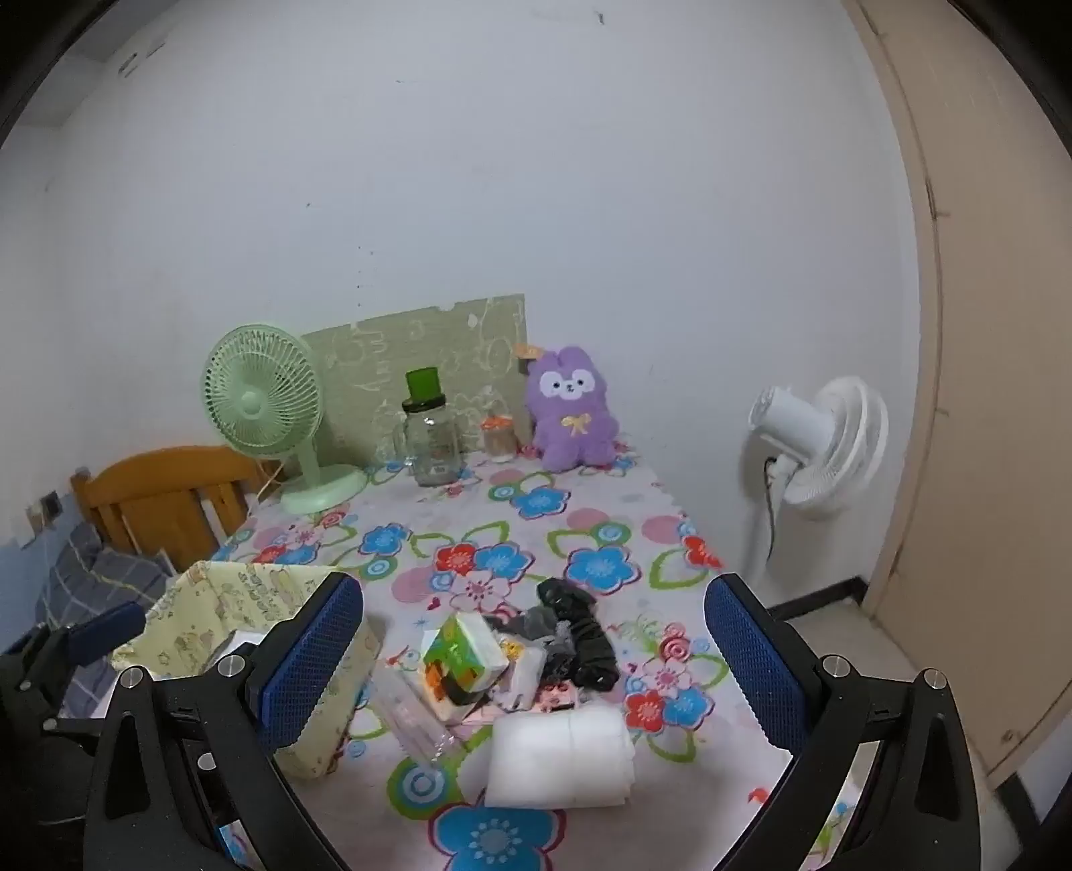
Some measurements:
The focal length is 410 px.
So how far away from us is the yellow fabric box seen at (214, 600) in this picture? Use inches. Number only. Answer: 12.3
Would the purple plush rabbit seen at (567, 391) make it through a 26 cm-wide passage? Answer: Yes
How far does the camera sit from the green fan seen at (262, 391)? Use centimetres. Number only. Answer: 49.6
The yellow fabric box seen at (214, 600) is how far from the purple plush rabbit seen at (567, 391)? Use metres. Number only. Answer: 0.578
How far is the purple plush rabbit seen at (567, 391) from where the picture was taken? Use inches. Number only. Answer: 26.0
